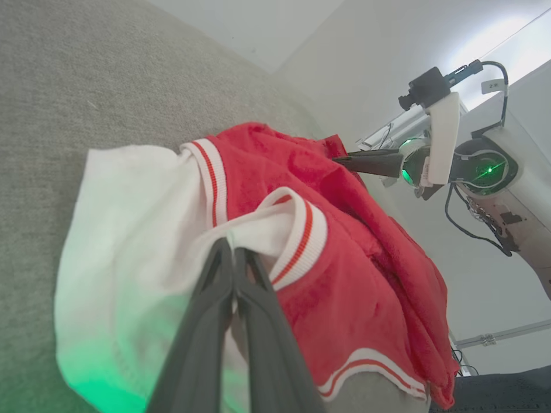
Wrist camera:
1. Depth check: which is nearer the camera, the spot at pixel <31, 111> or the spot at pixel <169, 53>? Reply in plain English.
the spot at pixel <31, 111>
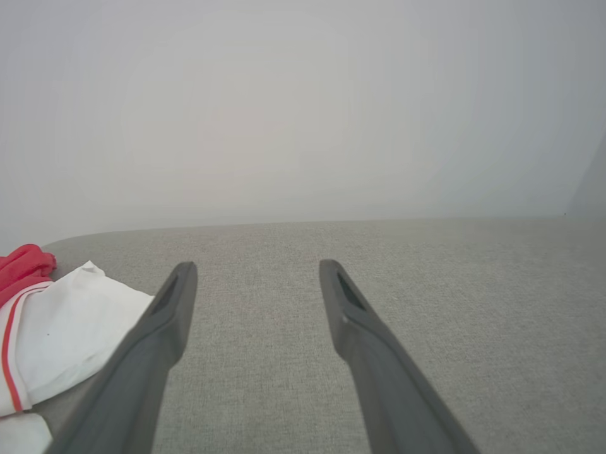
2. Depth check: which is nearer the camera, the spot at pixel <1, 154> or the spot at pixel <603, 342>? Reply in plain English.
the spot at pixel <603, 342>
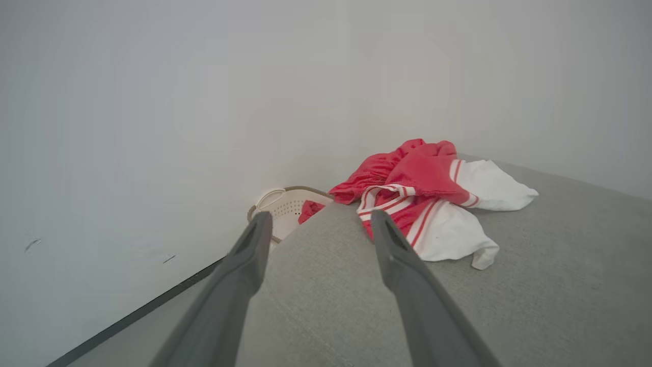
3. Depth check: which is nearer the camera, the spot at pixel <488, 128> or the spot at pixel <488, 248>? Reply in plain English.
the spot at pixel <488, 248>
